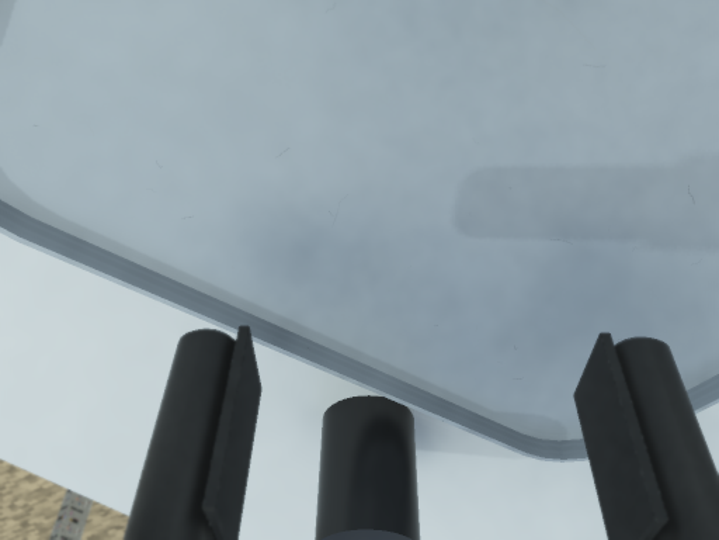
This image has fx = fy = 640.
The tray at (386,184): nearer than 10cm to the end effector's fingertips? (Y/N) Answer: Y
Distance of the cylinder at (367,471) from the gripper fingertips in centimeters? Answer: 9.5cm
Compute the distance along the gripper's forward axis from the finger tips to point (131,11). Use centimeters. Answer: 5.1cm
